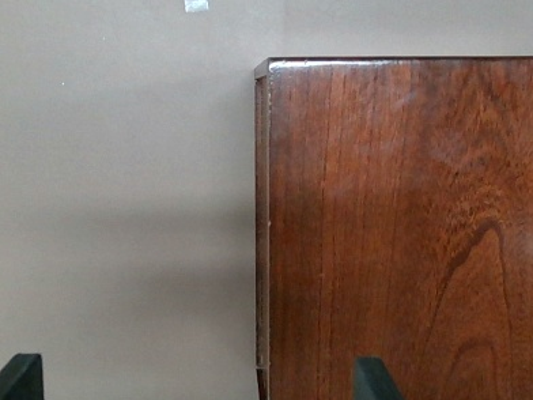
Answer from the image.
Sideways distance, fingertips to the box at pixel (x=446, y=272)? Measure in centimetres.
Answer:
right: 16.2 centimeters
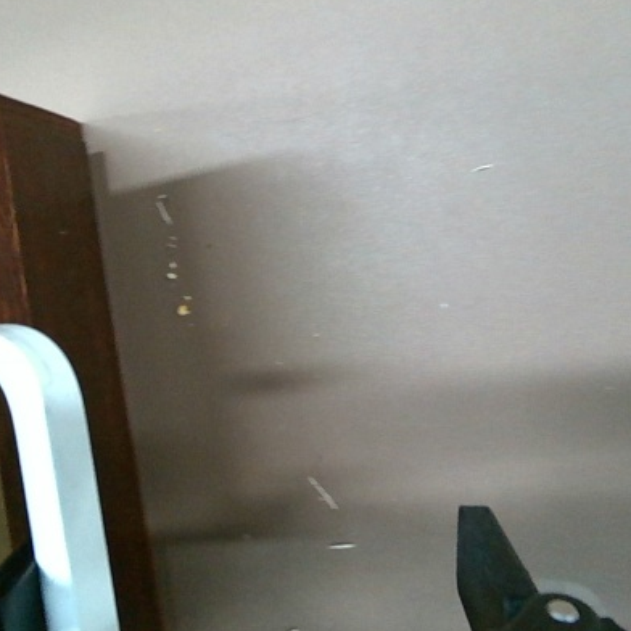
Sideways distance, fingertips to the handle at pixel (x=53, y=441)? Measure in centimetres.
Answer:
left: 4.1 centimeters
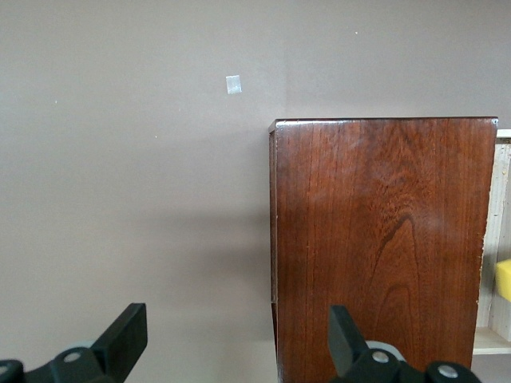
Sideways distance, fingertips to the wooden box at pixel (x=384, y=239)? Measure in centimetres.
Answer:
right: 16.3 centimeters
